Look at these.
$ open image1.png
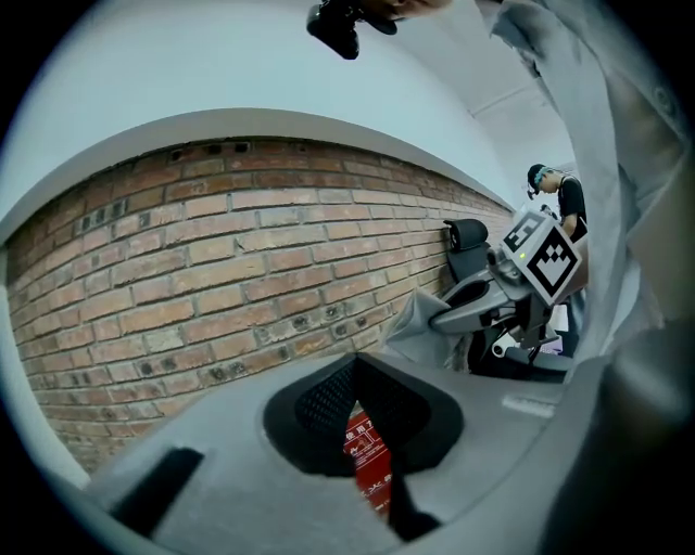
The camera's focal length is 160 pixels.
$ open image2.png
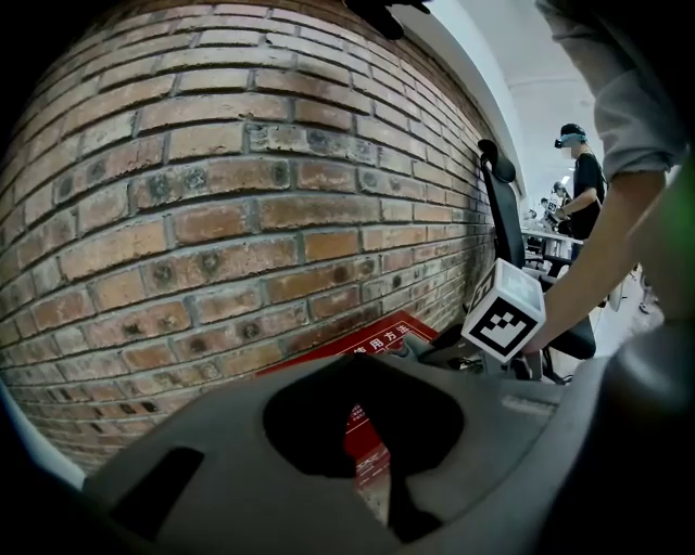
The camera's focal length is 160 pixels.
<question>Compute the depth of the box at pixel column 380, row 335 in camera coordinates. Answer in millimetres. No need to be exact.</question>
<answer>330 mm</answer>
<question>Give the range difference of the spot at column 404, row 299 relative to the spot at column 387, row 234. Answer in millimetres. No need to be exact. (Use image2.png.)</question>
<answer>99 mm</answer>
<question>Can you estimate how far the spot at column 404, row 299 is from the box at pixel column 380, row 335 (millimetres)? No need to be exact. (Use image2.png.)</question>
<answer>172 mm</answer>
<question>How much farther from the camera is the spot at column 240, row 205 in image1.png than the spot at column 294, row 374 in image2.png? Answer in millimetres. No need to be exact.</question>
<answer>283 mm</answer>
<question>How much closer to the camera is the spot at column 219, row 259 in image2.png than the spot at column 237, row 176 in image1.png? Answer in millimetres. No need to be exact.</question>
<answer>148 mm</answer>
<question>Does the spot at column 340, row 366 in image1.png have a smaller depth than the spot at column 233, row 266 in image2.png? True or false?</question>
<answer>True</answer>
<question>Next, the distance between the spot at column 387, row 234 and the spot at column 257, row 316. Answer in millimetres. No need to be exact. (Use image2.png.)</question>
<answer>311 mm</answer>
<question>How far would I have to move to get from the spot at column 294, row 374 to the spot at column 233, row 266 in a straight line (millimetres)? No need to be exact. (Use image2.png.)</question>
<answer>212 mm</answer>
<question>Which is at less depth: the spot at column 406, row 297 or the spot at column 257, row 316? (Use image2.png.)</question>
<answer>The spot at column 257, row 316</answer>
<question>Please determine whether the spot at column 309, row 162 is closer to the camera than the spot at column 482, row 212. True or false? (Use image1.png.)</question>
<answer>True</answer>
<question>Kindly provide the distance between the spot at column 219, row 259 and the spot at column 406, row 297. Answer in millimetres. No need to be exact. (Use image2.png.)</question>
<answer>451 mm</answer>
